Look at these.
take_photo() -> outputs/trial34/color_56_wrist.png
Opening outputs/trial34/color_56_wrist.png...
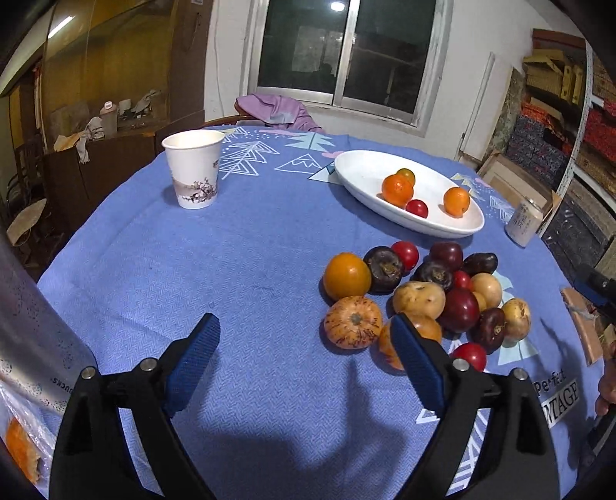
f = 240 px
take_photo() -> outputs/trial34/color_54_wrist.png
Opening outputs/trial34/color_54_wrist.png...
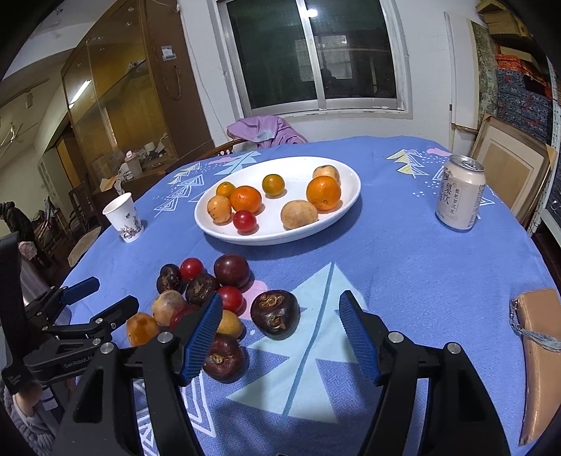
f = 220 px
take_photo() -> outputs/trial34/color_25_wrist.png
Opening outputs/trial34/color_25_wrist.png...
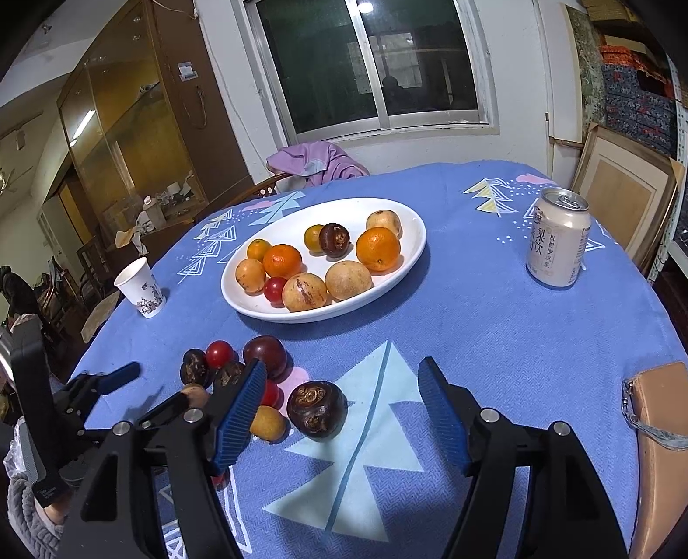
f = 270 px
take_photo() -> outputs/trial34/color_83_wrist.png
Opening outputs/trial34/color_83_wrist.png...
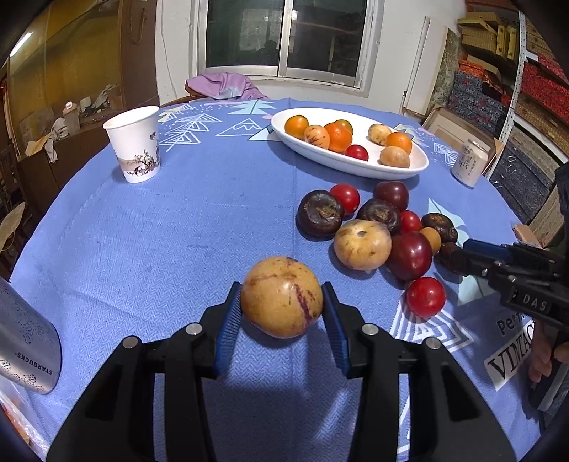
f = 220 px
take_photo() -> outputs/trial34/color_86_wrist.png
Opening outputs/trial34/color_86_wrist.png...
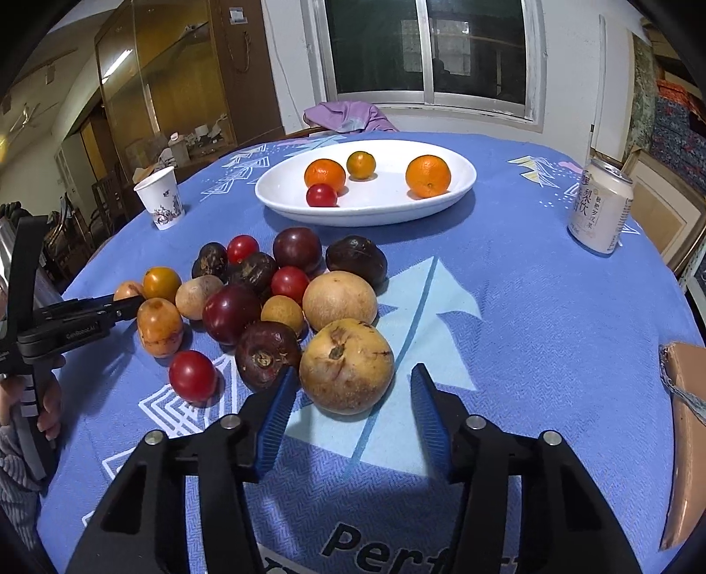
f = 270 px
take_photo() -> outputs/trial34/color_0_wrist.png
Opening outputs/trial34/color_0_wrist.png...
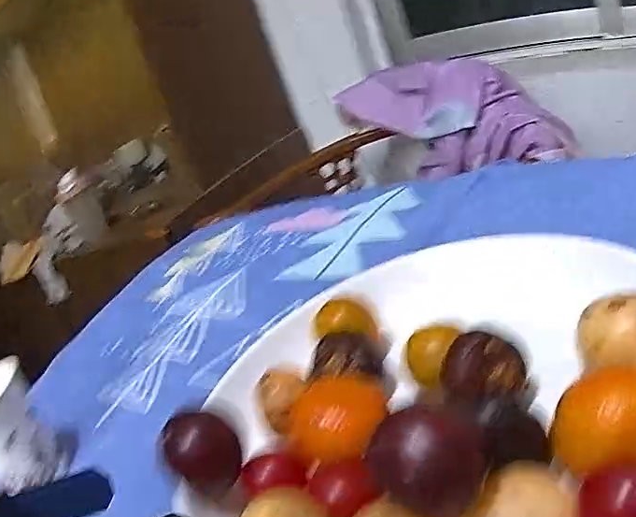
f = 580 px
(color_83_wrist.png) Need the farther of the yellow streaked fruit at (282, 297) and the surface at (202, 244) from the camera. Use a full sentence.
Of the pair the yellow streaked fruit at (282, 297) and the surface at (202, 244), the one farther out is the surface at (202, 244).
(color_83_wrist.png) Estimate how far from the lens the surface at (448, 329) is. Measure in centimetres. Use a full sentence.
The surface at (448, 329) has a depth from the camera of 12.7 cm.
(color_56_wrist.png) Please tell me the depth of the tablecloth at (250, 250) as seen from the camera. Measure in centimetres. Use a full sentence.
The tablecloth at (250, 250) lies at roughly 22.2 cm from the camera.
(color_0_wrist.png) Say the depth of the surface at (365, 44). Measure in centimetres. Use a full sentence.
From the lens, the surface at (365, 44) is about 140.0 cm away.
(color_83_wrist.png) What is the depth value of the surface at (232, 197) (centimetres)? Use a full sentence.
Relative to the camera, the surface at (232, 197) sits at a depth of 21.6 cm.
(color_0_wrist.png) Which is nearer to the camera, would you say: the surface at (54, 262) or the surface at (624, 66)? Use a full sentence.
In the depth comparison of the surface at (54, 262) and the surface at (624, 66), the closer one is the surface at (624, 66).
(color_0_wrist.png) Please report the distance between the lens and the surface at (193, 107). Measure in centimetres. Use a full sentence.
The range from the camera to the surface at (193, 107) is 123.3 cm.
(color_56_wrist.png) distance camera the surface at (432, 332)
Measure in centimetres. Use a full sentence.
The distance between the lens and the surface at (432, 332) is 13.4 cm.
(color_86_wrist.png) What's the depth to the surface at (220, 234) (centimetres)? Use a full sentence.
The range from the camera to the surface at (220, 234) is 28.5 cm.
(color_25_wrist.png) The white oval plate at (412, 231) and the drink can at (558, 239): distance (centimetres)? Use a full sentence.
A string stretched from the white oval plate at (412, 231) to the drink can at (558, 239) would measure 17.3 cm.
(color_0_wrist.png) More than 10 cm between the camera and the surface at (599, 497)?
Yes
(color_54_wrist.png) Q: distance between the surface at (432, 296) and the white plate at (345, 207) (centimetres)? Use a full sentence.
The actual distance between the surface at (432, 296) and the white plate at (345, 207) is close to 13.9 cm.
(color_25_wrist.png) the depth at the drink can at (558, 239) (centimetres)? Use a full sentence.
The photo places the drink can at (558, 239) at a depth of 18.8 cm.
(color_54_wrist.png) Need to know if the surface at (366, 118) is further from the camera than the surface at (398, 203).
Yes
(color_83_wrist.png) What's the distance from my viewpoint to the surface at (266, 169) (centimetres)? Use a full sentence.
The surface at (266, 169) has a depth from the camera of 25.8 cm.
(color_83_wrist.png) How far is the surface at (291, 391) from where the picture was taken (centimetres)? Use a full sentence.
The range from the camera to the surface at (291, 391) is 10.1 cm.
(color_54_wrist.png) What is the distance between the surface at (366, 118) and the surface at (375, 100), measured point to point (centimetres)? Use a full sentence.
The surface at (366, 118) and the surface at (375, 100) are 18.1 cm apart.
